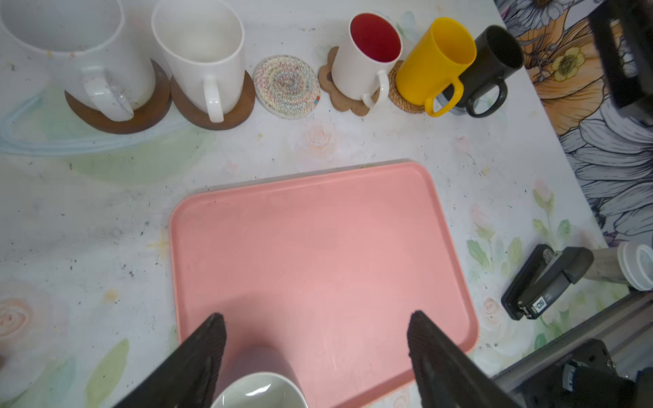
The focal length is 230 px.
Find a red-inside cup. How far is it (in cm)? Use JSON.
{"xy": [375, 36], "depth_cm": 35.2}
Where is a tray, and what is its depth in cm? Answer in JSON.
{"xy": [316, 258], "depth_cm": 30.5}
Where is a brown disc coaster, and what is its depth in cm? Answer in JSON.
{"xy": [153, 111], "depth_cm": 29.0}
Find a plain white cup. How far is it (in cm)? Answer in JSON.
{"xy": [198, 29], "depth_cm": 25.5}
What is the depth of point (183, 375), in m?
0.07
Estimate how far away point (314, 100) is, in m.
0.36
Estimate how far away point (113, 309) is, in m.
0.24
